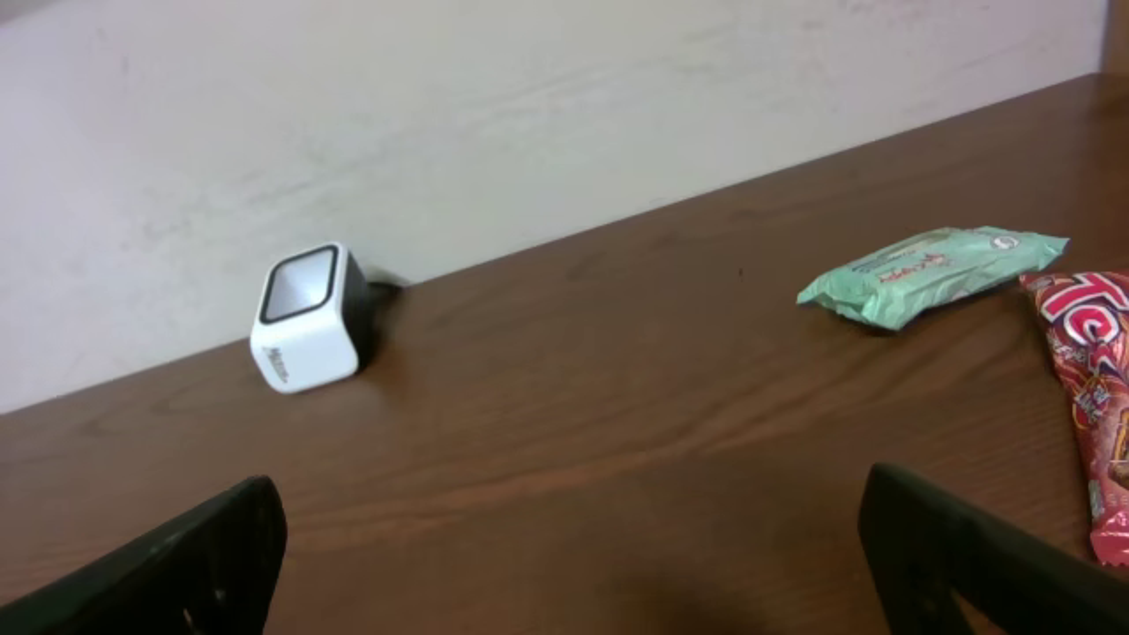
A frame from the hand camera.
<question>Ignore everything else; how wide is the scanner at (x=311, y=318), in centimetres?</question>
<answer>11.5 cm</answer>
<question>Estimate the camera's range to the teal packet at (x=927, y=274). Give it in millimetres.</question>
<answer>329 mm</answer>
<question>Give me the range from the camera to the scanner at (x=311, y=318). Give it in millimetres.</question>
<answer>466 mm</answer>
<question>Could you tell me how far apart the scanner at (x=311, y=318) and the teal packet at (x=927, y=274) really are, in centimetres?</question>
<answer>43.8 cm</answer>
